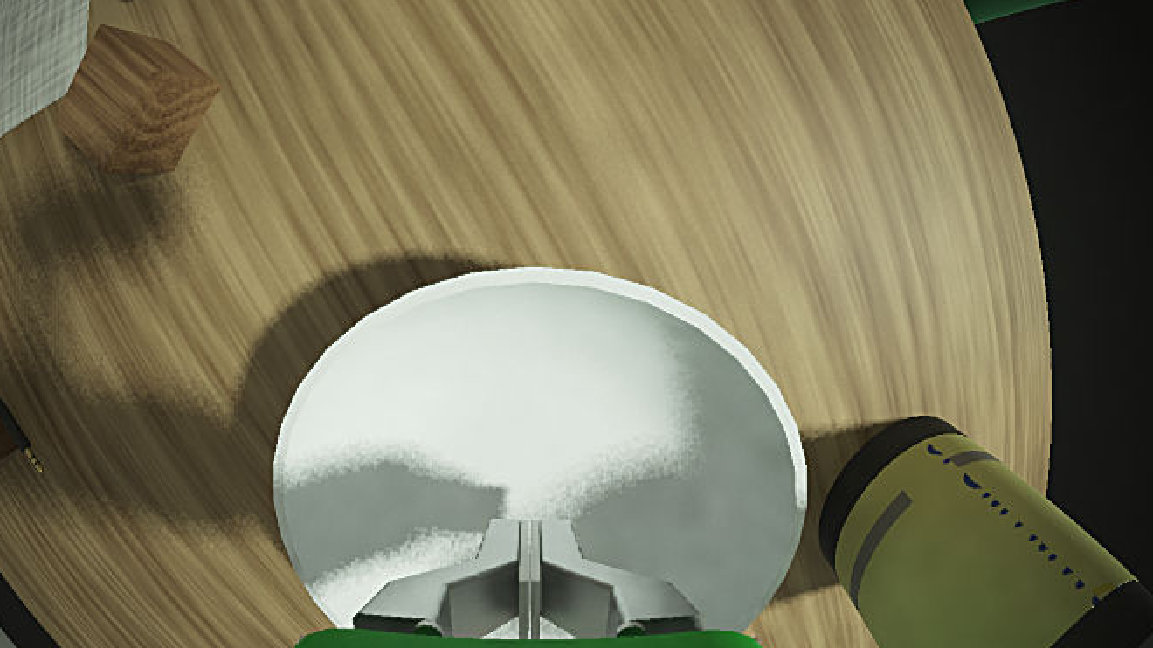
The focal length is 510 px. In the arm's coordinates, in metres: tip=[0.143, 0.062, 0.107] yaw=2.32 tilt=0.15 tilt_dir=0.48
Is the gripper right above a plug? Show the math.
Plug: pixel (16, 432)
Where the gripper would land: (532, 505)
Gap right in the picture ≈ -0.248 m
Gap up in the picture ≈ 0.007 m
Picture right, in the arm's axes = (cos(yaw), sin(yaw)) = (cos(2.32), sin(2.32)) = (-0.681, 0.732)
Picture up, in the arm's axes = (-sin(yaw), cos(yaw)) = (-0.732, -0.681)
Move = gap right × picture right + gap up × picture up = -0.248 × (-0.681, 0.732) + 0.007 × (-0.732, -0.681) = (0.164, -0.186) m
New position = tip + move = (0.143, 0.062) + (0.164, -0.186) = (0.307, -0.124) m
Distance to move = √(0.164² + (-0.186)²) = 0.248 m
Lined up (within 0.02 m)? 0.248 ≥ 0.02, so no
